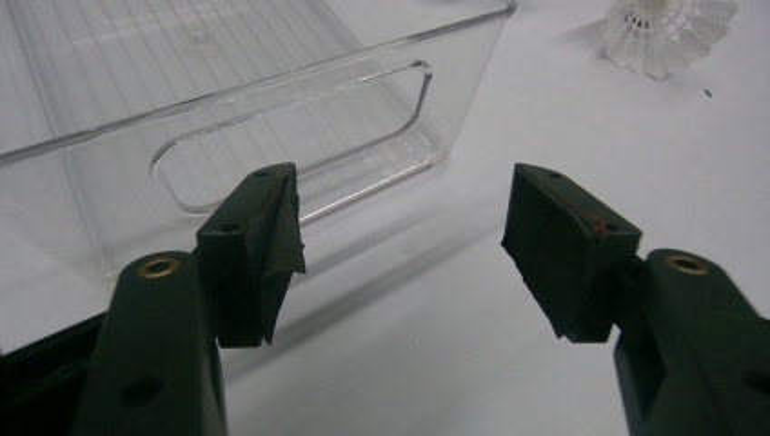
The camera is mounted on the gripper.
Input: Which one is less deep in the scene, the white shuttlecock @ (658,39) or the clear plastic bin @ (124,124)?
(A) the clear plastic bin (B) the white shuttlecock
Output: A
